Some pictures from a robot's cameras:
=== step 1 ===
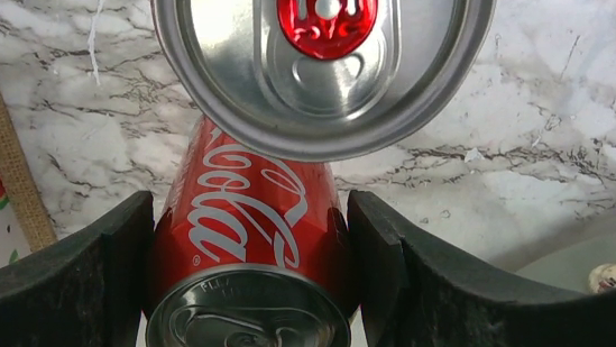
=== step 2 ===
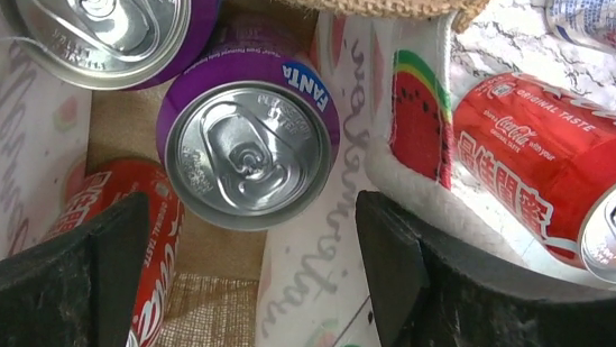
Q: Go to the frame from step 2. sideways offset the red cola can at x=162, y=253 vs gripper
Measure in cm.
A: left by 4.5 cm
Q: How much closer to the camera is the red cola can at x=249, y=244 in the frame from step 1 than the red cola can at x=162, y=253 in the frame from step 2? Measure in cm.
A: 9.9 cm
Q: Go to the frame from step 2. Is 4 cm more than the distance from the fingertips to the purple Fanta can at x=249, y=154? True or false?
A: true
